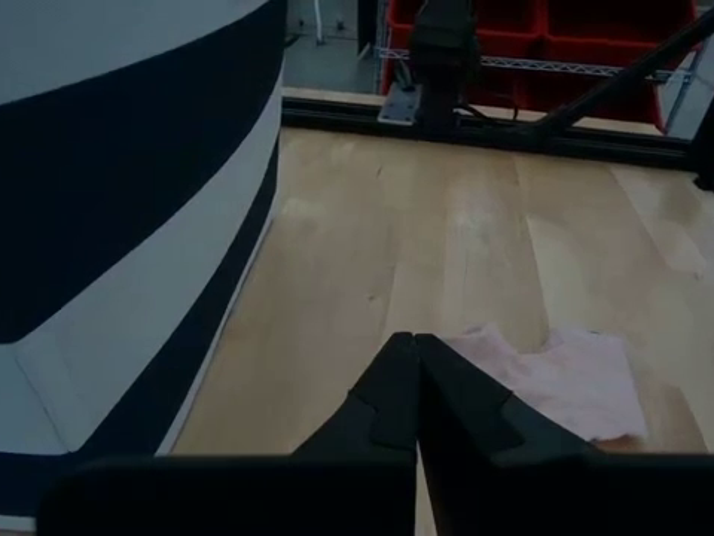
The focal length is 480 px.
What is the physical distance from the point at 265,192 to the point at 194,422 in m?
0.192

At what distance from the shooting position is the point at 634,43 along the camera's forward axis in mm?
1682

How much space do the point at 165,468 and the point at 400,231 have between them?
455 millimetres

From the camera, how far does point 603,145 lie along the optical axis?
645mm

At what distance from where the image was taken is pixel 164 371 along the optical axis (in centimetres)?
24.4

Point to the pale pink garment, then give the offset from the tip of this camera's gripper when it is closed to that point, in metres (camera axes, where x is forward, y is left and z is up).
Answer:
(564,383), offset (0.221, -0.131, -0.060)

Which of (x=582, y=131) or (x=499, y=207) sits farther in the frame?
(x=582, y=131)

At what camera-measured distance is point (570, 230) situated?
497 mm

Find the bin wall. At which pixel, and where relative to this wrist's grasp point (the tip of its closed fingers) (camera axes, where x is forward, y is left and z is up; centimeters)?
(73, 224), offset (4.1, 10.1, 3.4)

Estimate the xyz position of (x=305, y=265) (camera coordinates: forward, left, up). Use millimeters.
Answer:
(435, 46, 2)

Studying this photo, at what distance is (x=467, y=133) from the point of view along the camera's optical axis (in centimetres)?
65.9

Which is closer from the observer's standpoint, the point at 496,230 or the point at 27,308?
the point at 27,308

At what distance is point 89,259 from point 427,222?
0.379 m

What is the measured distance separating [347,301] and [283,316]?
5.3 centimetres

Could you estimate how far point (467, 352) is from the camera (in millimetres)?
352

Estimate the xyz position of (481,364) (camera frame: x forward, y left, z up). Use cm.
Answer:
(34.4, -9.0, -6.9)

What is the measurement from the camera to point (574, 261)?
0.452 m

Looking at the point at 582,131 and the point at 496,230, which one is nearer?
the point at 496,230

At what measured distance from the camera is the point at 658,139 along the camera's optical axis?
2.171ft
